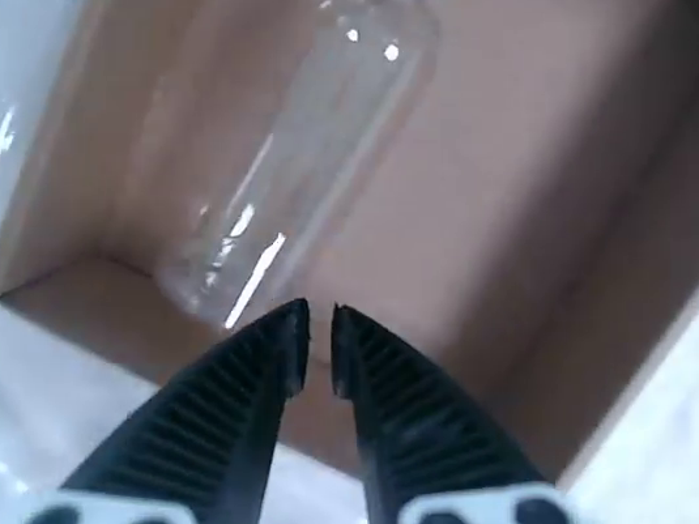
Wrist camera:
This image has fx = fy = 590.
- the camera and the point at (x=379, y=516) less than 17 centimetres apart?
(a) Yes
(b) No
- a
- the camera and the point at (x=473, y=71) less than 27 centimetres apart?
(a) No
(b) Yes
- b
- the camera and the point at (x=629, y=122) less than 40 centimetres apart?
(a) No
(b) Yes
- b
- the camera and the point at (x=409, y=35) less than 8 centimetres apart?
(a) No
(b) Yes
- a
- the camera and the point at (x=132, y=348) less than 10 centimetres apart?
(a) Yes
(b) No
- b
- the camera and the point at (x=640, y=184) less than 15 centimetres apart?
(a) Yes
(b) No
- b
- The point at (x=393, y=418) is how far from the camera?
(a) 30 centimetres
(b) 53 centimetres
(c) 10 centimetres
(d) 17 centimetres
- c
